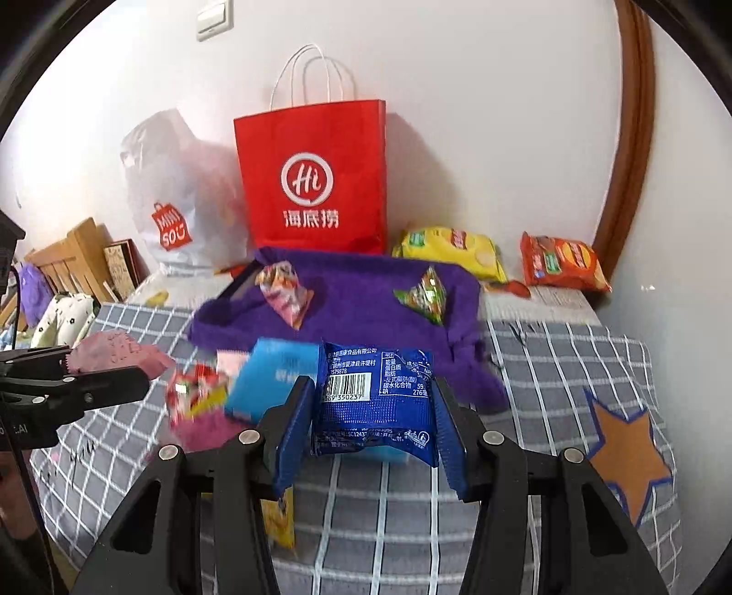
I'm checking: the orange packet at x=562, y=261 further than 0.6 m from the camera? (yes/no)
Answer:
No
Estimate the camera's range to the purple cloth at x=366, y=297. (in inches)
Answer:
15.7 in
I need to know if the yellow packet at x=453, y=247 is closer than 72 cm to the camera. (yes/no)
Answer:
Yes
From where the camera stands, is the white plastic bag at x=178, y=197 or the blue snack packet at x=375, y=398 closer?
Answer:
The blue snack packet
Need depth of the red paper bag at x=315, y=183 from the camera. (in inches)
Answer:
15.1 in
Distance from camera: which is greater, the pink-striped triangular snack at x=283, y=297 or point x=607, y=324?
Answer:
Point x=607, y=324
